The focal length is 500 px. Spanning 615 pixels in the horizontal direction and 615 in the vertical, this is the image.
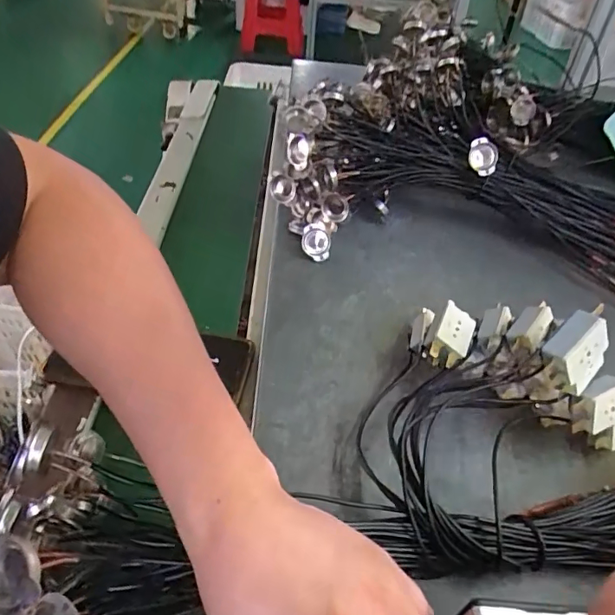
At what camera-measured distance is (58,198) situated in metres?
0.273

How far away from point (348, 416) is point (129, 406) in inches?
6.63

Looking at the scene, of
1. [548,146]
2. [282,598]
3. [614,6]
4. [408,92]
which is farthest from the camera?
[614,6]

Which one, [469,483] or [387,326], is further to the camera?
[387,326]

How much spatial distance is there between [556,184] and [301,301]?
1.078ft

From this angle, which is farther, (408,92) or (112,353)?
(408,92)

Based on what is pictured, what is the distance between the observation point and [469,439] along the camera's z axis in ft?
1.204

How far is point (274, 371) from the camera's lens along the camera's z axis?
392mm

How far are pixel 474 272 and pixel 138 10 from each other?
2431mm

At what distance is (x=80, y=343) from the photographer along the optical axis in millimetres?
270

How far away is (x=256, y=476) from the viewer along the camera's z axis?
0.232m

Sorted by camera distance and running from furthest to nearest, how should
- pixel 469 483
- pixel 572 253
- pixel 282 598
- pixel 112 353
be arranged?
pixel 572 253 → pixel 469 483 → pixel 112 353 → pixel 282 598

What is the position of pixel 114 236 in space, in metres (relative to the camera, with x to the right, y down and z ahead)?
(-0.108, -0.040, 0.279)

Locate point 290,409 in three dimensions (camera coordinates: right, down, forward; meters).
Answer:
(-0.012, 0.075, 0.367)

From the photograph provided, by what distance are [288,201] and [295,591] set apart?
0.367 m

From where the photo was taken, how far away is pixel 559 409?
0.341 metres

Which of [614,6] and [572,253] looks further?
[614,6]

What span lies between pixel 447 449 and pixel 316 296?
0.176 metres

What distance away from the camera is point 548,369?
0.302 m

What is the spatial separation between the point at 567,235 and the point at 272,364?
1.154 ft

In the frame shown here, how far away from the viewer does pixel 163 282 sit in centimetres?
28.0

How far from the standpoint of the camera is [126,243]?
28.0 centimetres

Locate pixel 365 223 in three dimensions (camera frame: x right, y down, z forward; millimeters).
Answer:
(64, -94, 554)
